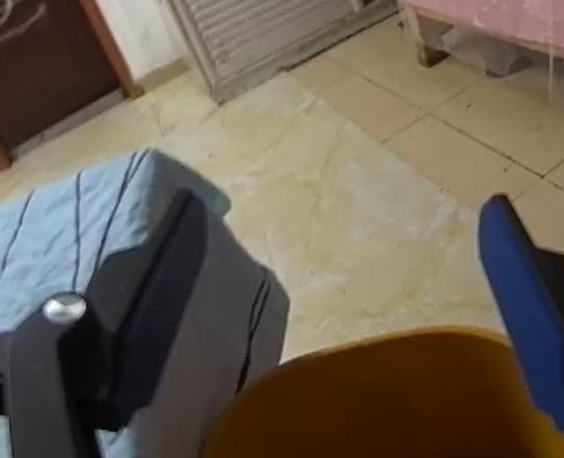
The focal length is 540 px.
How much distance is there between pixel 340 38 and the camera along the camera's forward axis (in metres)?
2.223

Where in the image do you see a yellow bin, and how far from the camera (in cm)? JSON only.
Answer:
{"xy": [298, 418], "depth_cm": 35.8}

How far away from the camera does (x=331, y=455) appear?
0.388 meters

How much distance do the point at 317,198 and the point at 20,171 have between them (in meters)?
1.721

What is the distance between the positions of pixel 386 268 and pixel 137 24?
190.5cm

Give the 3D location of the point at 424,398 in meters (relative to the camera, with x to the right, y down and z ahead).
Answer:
(0.094, 0.123, 0.359)

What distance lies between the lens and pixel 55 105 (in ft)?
8.530

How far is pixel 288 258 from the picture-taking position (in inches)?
54.95

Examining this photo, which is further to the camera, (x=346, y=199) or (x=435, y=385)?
(x=346, y=199)

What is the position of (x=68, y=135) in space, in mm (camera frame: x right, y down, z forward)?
(-1090, -418, 2587)

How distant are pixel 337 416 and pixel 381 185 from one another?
1.142m

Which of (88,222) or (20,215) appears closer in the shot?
(88,222)

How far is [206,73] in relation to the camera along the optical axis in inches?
83.66

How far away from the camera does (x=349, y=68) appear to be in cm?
203.1

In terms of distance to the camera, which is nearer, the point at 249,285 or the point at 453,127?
the point at 249,285

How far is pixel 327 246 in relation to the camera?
1.374 meters

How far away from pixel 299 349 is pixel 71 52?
6.735ft

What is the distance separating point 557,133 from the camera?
4.268ft
